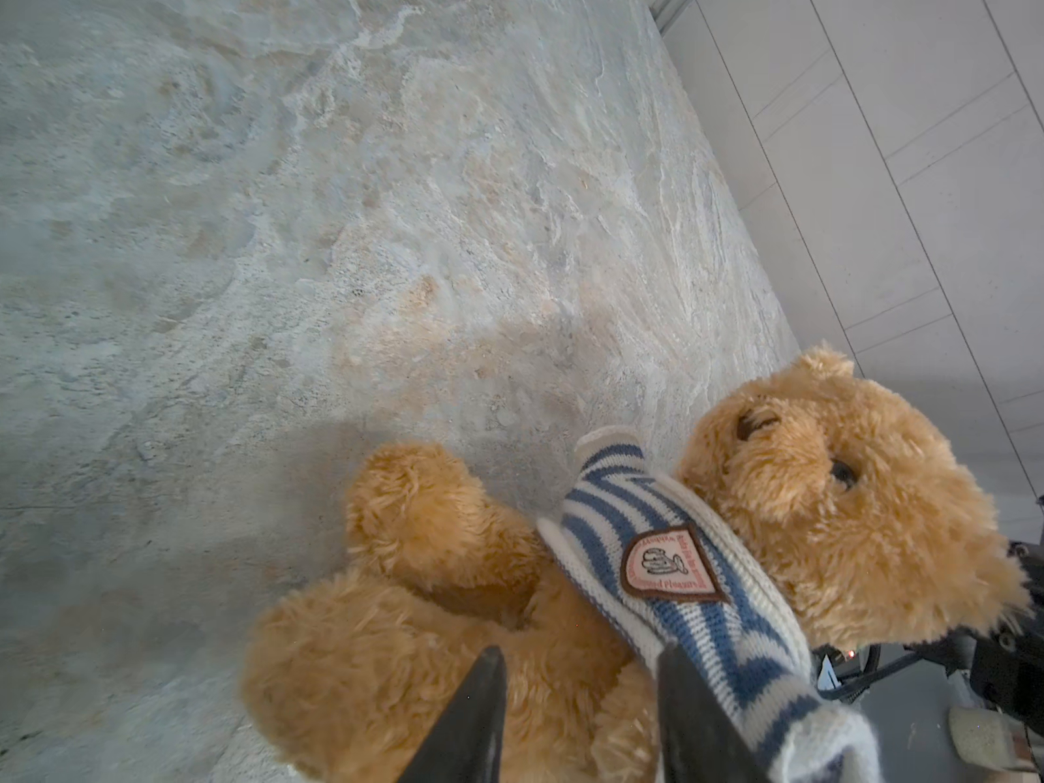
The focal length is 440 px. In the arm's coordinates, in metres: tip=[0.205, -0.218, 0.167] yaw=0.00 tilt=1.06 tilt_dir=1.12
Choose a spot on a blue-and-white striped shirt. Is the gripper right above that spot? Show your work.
Blue-and-white striped shirt: pixel (688, 611)
Spot straight below the gripper: (437, 659)
Gap right in the picture ≈ 0.066 m
Gap up in the picture ≈ 0.013 m
Picture right, in the arm's axes = (cos(yaw), sin(yaw)) = (cos(0.00), sin(0.00)) = (1.000, 0.000)
Picture up, in the arm's axes = (-sin(yaw), cos(yaw)) = (0.000, 1.000)
Move = gap right * picture right + gap up * picture up = 0.066 * (1.000, 0.000) + 0.013 * (0.000, 1.000) = (0.066, 0.013) m
Target = tip + move = (0.205, -0.218) + (0.066, 0.013) = (0.271, -0.205) m
Length of the move = sqrt(0.066^2 + 0.013^2) = 0.067 m
Lined up (within 0.02 m)? 0.067 >= 0.02, so no
